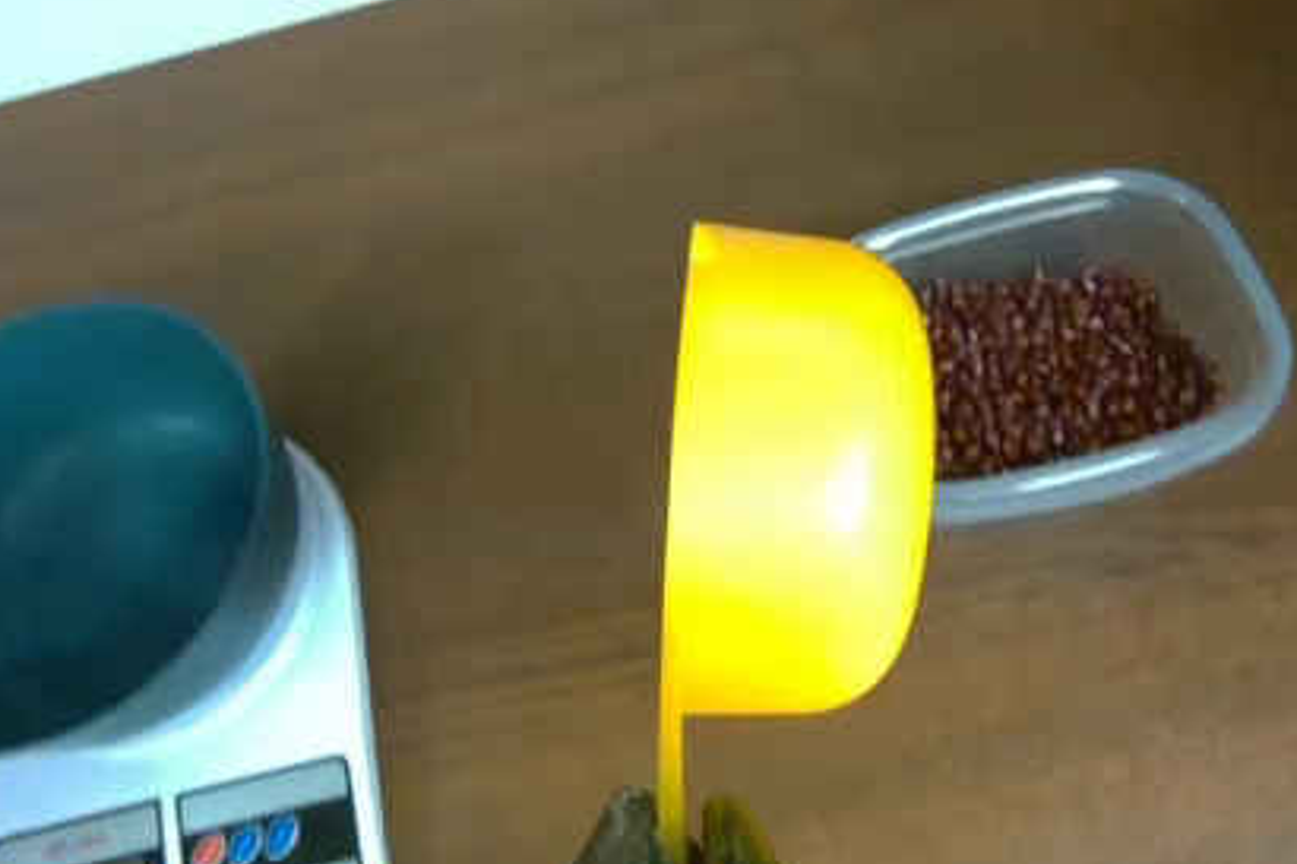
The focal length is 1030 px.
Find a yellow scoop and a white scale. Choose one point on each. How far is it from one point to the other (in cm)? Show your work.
Yellow scoop: at (801, 422), depth ≈ 10.1 cm
White scale: at (181, 859), depth ≈ 37.8 cm
Gap in the image plane ≈ 24.9 cm
Depth gap = 37.8 − 10.1 = 27.7 cm
Distance = √(gap in the image plane² + depth gap²) = √(24.9² + 27.7²) = 37.2 cm
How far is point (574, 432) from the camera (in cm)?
45.4
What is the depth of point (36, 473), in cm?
41.5
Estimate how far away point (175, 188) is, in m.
0.547
